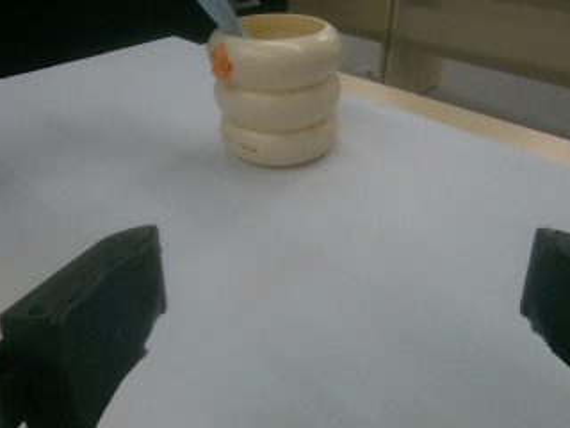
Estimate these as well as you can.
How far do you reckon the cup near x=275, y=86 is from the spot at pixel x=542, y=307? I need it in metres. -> 0.233 metres
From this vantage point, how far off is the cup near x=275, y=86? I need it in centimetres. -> 27.5 centimetres
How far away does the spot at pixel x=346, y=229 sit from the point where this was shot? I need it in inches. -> 10.2 inches
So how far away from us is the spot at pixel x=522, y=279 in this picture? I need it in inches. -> 8.7 inches
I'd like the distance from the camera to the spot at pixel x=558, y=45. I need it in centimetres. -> 127.0 centimetres
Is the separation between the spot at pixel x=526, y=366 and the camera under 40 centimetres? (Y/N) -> Y
